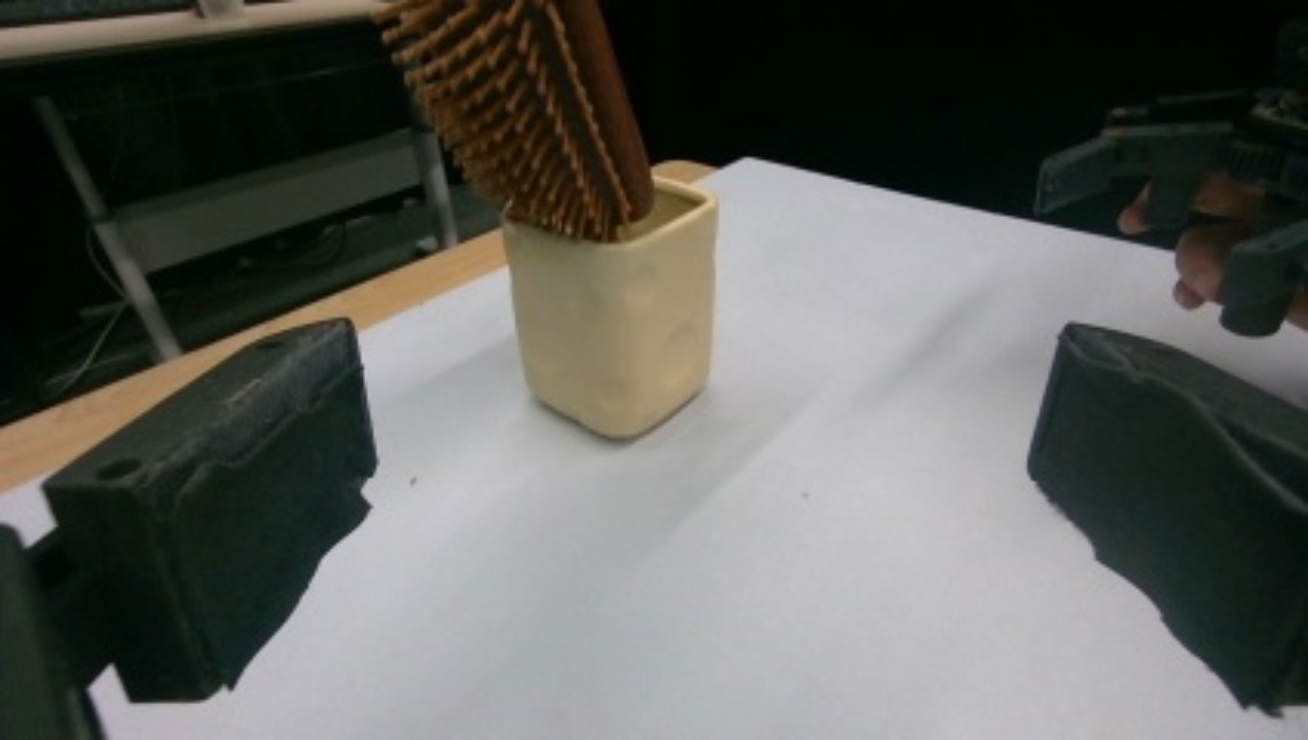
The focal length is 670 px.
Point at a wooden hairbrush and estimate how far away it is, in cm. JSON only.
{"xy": [507, 60], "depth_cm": 21.6}
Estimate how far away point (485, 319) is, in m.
0.447
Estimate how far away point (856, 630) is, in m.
0.253
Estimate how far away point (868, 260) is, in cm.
50.6
